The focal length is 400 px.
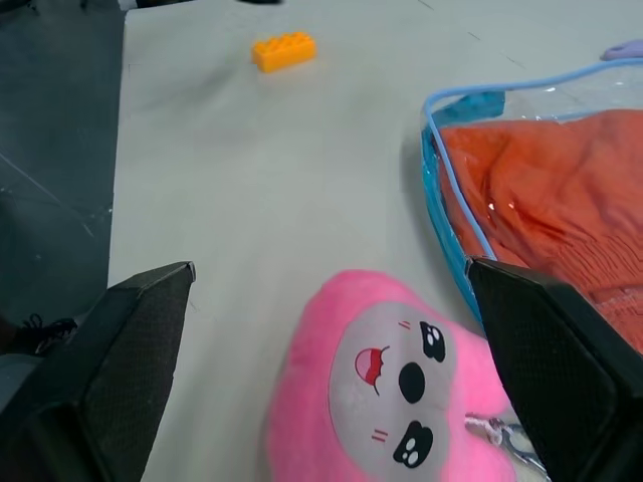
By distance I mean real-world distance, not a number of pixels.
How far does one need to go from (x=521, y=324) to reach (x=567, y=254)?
0.497 ft

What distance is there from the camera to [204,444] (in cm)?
18.5

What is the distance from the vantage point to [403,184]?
29.1 cm

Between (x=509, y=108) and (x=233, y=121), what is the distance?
238mm

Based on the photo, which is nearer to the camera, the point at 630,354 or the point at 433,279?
the point at 630,354

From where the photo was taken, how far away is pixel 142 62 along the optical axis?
1.489 ft

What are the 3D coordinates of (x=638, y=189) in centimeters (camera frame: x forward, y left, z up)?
(22.6, -18.6, 2.9)

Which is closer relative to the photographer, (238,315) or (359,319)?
(359,319)

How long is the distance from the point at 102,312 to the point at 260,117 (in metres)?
0.31

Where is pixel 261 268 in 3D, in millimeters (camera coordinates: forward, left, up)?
(247, 34, -18)

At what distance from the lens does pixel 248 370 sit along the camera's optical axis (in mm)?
207

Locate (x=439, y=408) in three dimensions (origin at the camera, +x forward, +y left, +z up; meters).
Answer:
(0.136, -0.043, -0.058)

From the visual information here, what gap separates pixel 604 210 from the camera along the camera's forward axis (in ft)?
0.71

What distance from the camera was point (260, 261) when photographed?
25.1 centimetres

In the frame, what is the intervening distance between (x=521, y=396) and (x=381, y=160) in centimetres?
25.1

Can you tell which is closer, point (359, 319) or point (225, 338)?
point (359, 319)

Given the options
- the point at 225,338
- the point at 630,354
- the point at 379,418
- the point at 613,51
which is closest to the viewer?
the point at 630,354

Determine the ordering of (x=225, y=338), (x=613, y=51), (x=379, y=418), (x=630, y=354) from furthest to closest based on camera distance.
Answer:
(x=613, y=51) → (x=225, y=338) → (x=379, y=418) → (x=630, y=354)

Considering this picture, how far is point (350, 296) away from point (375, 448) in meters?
0.05

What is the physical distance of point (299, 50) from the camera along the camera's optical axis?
0.41m

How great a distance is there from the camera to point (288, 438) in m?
0.13

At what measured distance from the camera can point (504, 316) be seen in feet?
0.28

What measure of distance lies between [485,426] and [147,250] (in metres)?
0.22
